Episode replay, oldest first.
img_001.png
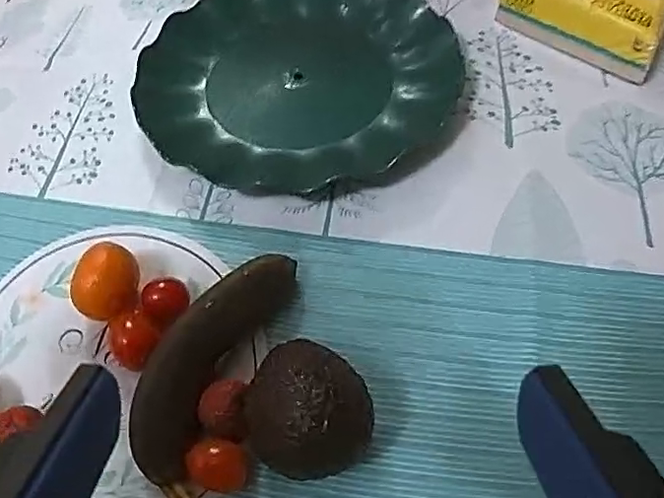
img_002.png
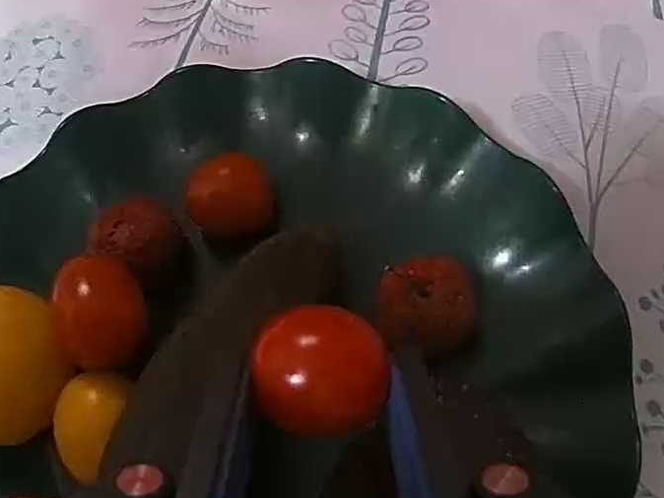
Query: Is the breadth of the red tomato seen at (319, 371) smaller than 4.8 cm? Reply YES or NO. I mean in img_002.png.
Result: YES
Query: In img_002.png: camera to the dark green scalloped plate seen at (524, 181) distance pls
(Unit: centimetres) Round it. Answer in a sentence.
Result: The dark green scalloped plate seen at (524, 181) has a depth from the camera of 18 cm.
